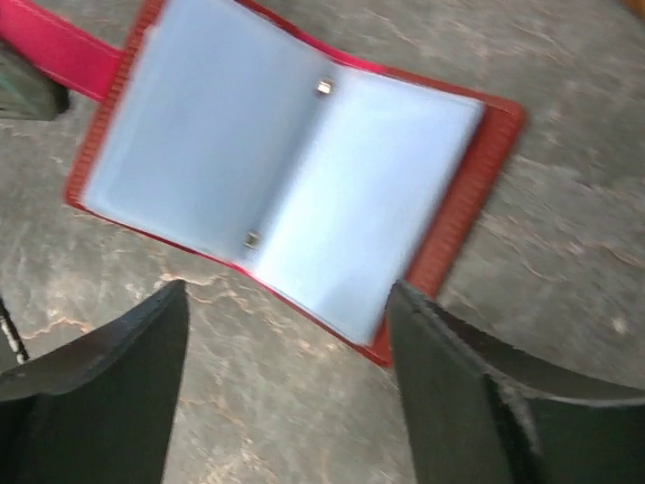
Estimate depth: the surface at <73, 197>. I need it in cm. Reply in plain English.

Somewhere near 18.1 cm.

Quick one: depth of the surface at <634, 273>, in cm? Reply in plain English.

Estimated at 15.0 cm.

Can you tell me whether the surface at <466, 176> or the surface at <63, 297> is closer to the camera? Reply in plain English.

The surface at <466, 176> is closer.

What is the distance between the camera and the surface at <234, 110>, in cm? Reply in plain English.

It's about 18.8 cm away.

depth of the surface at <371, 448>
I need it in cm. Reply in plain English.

Close to 17.9 cm.

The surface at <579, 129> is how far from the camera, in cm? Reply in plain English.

It's roughly 16.1 cm from the lens.

